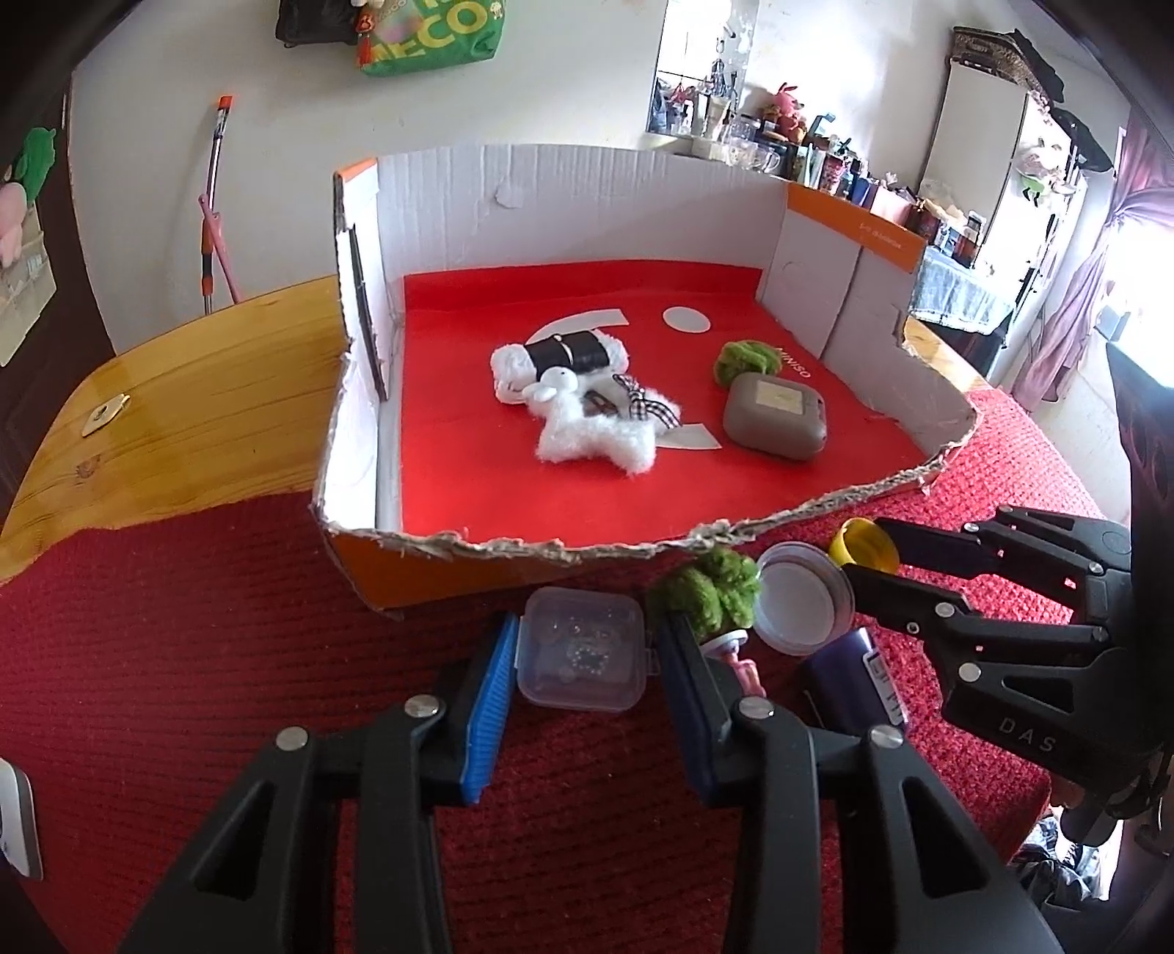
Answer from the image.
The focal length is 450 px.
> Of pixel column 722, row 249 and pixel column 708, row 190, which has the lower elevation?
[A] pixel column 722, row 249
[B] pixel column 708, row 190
A
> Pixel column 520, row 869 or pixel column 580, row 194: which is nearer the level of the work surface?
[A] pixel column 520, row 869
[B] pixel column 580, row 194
A
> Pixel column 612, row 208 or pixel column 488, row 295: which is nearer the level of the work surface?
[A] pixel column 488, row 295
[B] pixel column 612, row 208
A
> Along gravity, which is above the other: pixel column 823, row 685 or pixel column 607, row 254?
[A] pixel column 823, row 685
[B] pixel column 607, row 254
B
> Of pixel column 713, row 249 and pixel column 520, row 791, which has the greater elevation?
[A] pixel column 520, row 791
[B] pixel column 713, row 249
B
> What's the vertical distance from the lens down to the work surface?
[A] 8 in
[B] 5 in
B
